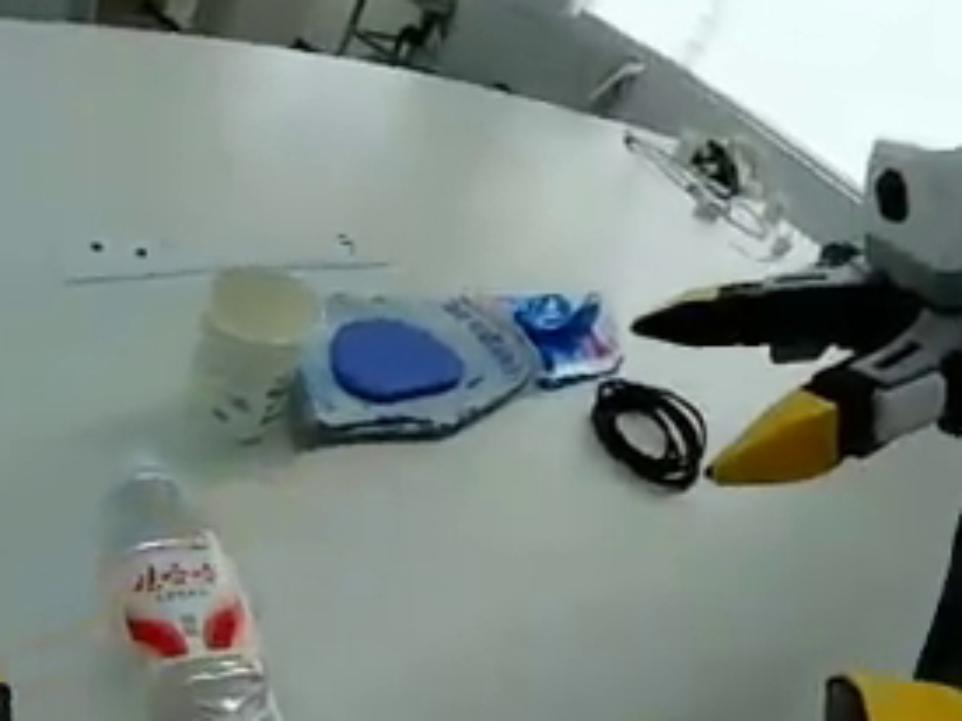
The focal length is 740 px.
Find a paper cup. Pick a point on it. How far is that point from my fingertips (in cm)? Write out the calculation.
Where the fingertips would meet: at (406, 653), depth ~ 12.4 cm
Paper cup: at (260, 320), depth ~ 38.7 cm
Ahead = object depth - fingertip depth = 38.7 - 12.4 = 26.3 cm
Right of the fingertips ~ -8.3 cm
Down from the fingertips ~ -7.7 cm
Distance = sqrt(ahead**2 + right**2 + down**2) = sqrt(26.3**2 + (-8.3)**2 + (-7.7)**2) = 28.6 cm
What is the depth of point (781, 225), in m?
1.758
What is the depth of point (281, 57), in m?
1.064
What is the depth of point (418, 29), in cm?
293.3
